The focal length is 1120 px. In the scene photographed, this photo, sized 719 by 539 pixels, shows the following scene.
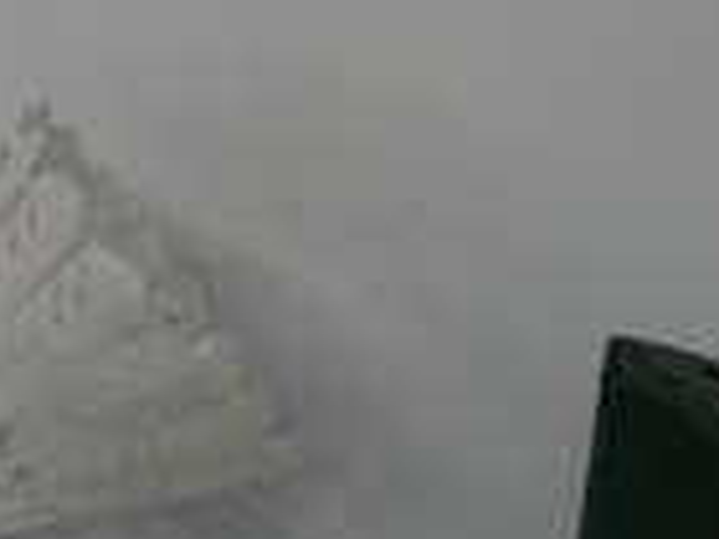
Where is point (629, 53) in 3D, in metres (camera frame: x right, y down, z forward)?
(0.047, -0.038, 0.213)

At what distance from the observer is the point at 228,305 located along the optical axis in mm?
187

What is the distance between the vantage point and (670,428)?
0.299 ft

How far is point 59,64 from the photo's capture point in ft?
0.71

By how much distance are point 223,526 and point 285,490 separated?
0.43 inches

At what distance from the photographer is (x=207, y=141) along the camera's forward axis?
206 millimetres

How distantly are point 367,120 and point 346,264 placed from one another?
0.03 m

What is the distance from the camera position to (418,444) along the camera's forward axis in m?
0.17

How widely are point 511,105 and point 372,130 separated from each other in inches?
0.97

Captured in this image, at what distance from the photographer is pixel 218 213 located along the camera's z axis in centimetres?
19.7

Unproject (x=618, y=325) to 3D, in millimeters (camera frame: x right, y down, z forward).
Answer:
(39, 9, 183)

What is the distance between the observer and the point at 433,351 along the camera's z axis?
181 millimetres

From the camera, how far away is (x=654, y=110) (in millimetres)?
206

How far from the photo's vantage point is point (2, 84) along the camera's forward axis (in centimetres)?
21.5

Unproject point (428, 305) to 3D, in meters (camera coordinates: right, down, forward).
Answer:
(0.010, 0.006, 0.186)

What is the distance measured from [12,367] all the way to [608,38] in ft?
0.44

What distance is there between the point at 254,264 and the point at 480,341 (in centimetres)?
4.0
